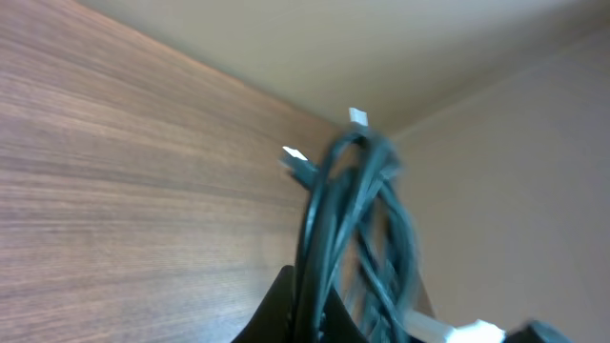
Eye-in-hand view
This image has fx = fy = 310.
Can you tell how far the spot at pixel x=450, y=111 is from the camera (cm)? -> The camera is 84.0 cm from the spot at pixel x=450, y=111.
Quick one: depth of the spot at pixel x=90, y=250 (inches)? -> 10.7 in.
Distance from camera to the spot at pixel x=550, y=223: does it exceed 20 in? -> Yes.
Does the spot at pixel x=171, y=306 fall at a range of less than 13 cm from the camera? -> No.
